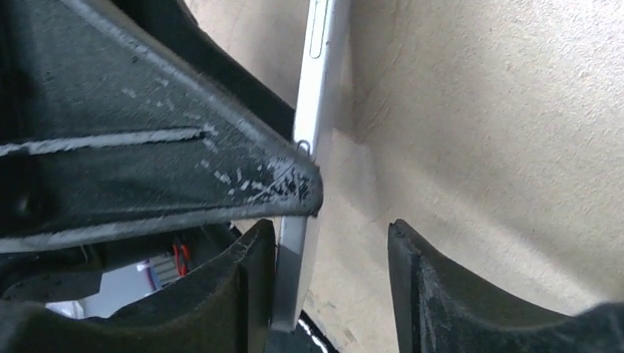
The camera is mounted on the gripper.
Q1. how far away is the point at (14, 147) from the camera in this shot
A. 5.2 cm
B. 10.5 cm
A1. B

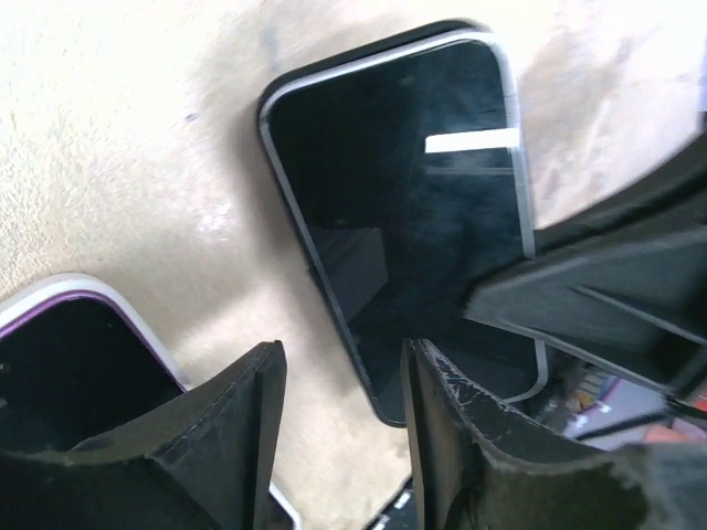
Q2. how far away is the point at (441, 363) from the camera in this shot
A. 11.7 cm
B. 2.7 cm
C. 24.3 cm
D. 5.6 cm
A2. A

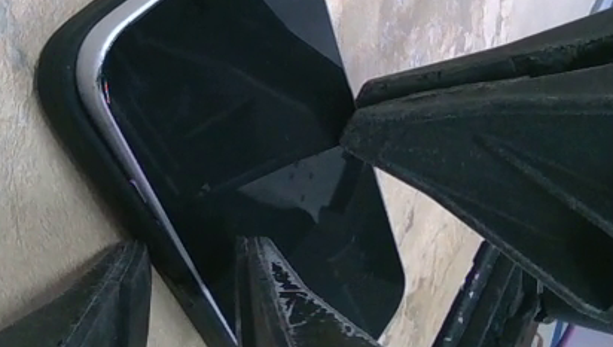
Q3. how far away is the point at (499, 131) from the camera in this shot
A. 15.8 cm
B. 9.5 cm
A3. A

